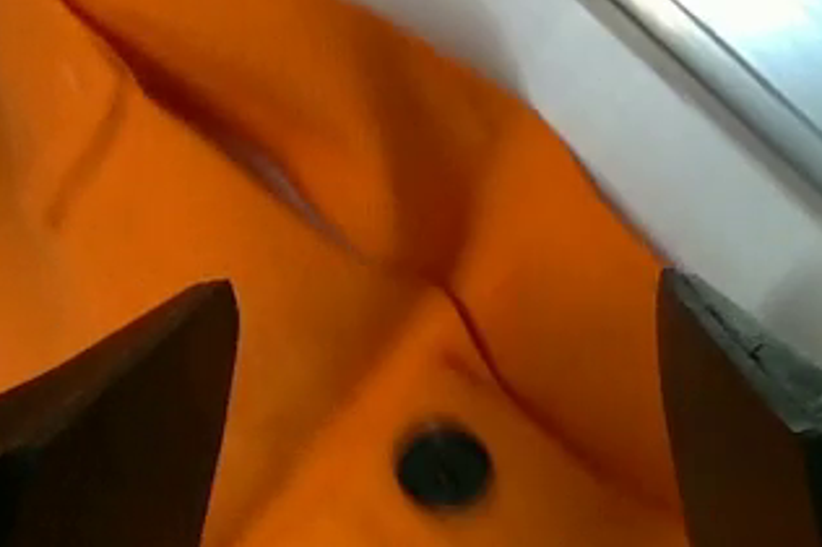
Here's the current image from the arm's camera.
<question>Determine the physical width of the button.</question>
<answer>0.02 m.</answer>
